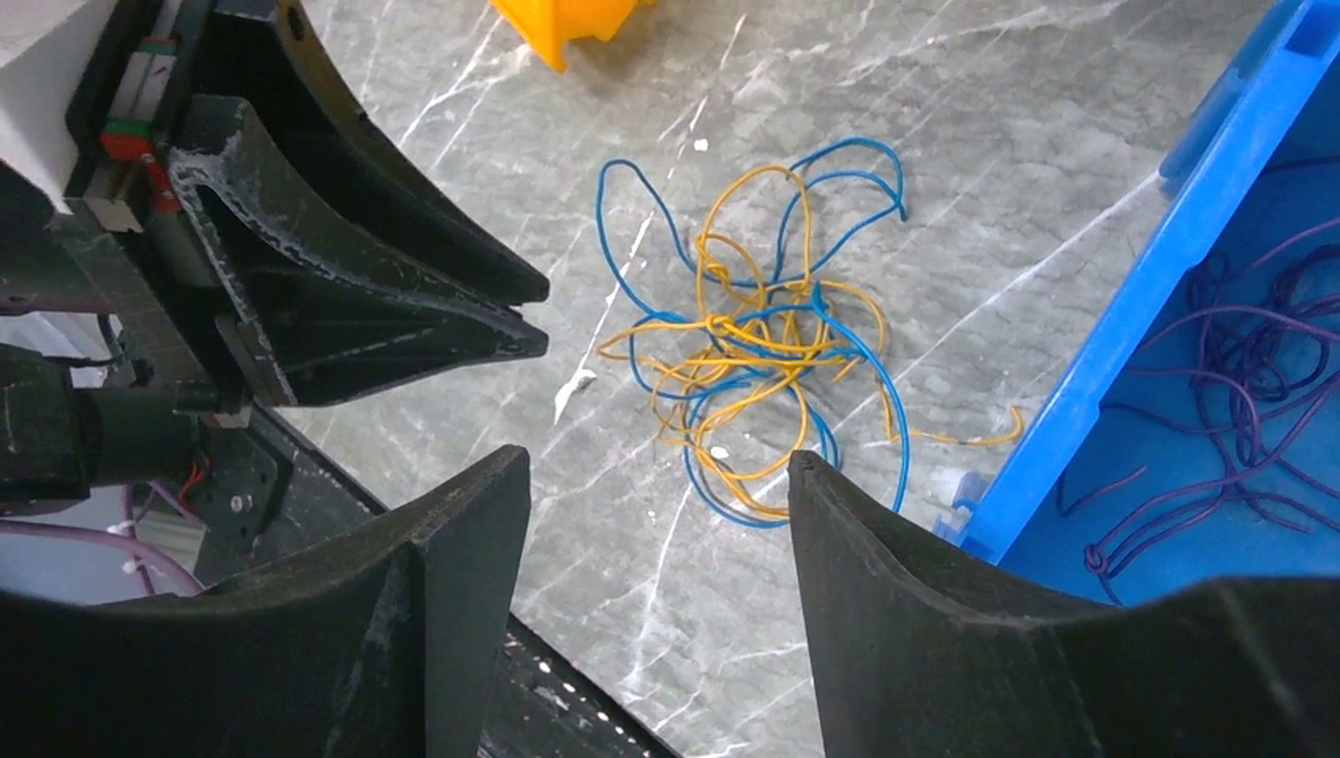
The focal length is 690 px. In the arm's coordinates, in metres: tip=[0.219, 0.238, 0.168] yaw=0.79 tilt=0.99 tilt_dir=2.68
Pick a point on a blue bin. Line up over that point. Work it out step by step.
Blue bin: at (1253, 165)
Going straight down, the gripper lands at: (831, 436)
Gap right in the picture: about 0.118 m
Gap up in the picture: about 0.064 m
Picture right, in the arm's axes = (cos(yaw), sin(yaw)) = (cos(0.79), sin(0.79)) = (0.704, 0.710)
Picture up, in the arm's axes = (-sin(yaw), cos(yaw)) = (-0.710, 0.704)
Move = gap right * picture right + gap up * picture up = 0.118 * (0.704, 0.710) + 0.064 * (-0.710, 0.704) = (0.038, 0.129) m
Goal = tip + move = (0.219, 0.238) + (0.038, 0.129) = (0.257, 0.367) m
Distance to move = sqrt(0.038^2 + 0.129^2) = 0.134 m
Lined up to begin with (within 0.02 m)? 0.134 >= 0.02, so no
